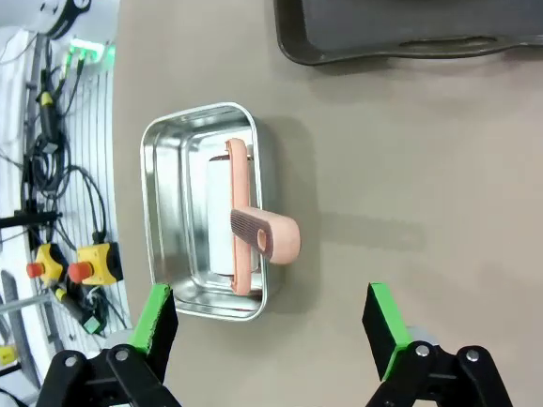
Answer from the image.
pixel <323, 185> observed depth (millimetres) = 297
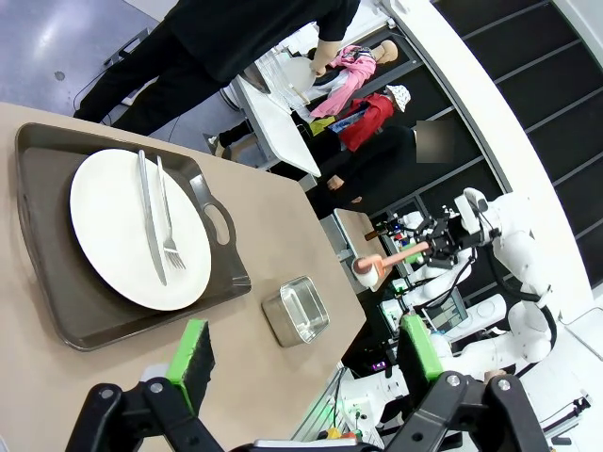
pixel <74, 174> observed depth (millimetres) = 385
